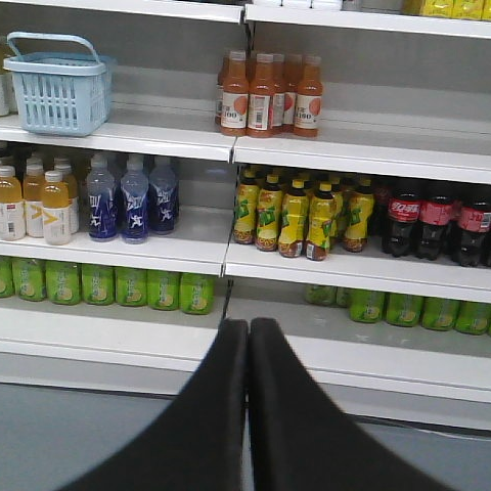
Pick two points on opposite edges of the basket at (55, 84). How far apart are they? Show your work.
True span ≈ 23.8 cm
Edge pixels: (12, 82), (111, 87)
Span in the image = √((111 − 12)² + (87 − 82)²) = 99 px
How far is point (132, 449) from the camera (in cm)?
6.6
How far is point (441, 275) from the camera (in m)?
1.299
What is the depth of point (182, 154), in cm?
116.4
